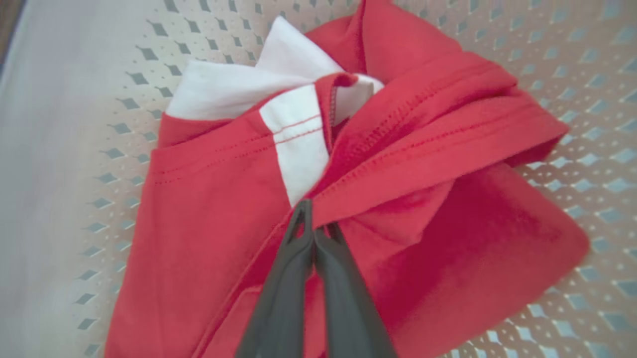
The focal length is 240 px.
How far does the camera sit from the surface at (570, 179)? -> Maybe 10.7 centimeters.
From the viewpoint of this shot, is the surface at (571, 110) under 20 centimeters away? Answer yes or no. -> yes
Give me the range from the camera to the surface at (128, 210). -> Estimated at 13.2 centimeters.
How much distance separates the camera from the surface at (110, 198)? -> Roughly 12.2 centimeters.
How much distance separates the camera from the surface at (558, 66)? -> Somewhere near 10.9 centimeters.
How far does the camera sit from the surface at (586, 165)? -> About 10.1 centimeters from the camera.
